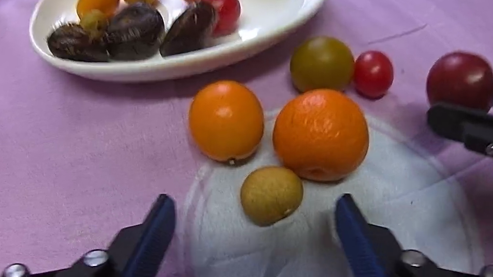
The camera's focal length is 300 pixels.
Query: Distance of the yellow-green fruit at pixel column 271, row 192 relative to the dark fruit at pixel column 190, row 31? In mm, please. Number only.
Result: 95
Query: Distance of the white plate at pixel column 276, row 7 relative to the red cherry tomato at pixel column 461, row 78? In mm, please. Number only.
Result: 157
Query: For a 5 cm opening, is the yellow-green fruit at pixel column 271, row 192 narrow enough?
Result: Yes.
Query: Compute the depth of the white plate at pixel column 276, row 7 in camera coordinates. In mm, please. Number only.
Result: 227
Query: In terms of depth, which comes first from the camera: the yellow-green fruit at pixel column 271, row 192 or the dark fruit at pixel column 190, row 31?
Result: yellow-green fruit
